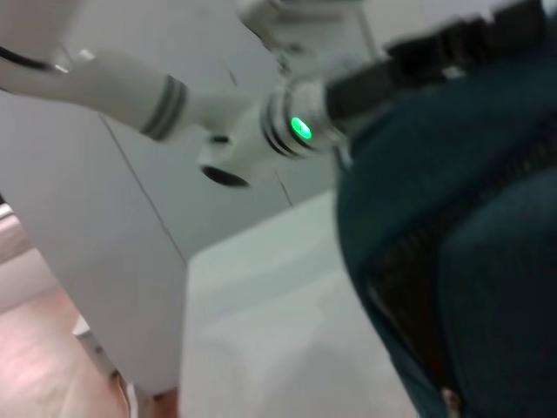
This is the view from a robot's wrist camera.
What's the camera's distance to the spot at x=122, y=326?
1.5 metres
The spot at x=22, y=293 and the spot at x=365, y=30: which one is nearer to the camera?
the spot at x=365, y=30
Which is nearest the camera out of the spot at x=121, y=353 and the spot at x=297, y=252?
the spot at x=297, y=252
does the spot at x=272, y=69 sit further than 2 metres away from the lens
nope
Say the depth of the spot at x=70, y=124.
1.3 metres
